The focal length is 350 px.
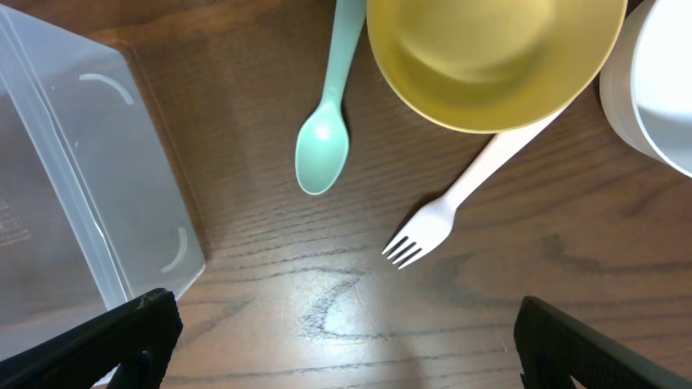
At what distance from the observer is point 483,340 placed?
0.250m

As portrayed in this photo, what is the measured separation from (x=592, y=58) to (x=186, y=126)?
238mm

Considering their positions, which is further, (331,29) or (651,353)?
(651,353)

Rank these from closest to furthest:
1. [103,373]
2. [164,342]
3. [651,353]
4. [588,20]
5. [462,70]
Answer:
[103,373], [164,342], [588,20], [462,70], [651,353]

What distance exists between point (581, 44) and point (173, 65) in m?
0.239

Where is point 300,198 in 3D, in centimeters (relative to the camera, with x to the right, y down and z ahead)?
(-3.1, 0.3, 24.0)

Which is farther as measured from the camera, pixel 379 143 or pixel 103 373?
pixel 379 143

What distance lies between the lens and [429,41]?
8.34 inches

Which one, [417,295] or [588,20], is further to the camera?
[417,295]

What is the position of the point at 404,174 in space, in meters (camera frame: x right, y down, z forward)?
(0.038, -0.013, 0.231)

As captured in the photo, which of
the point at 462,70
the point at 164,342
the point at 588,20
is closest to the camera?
the point at 164,342

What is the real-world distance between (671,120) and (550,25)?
0.093 m

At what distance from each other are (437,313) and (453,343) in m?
0.027

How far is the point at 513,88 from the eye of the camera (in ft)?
0.677

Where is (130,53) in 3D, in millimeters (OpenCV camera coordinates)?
(-142, -93, 228)

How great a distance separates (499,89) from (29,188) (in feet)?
1.085

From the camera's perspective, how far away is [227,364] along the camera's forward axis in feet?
0.888

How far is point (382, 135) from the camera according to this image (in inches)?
8.93

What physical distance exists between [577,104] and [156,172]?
0.263 meters

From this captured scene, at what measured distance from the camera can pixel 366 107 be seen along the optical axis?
0.224 meters

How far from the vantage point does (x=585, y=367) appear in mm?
69

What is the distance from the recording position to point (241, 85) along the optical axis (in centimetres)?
22.7

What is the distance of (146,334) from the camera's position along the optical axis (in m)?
0.082
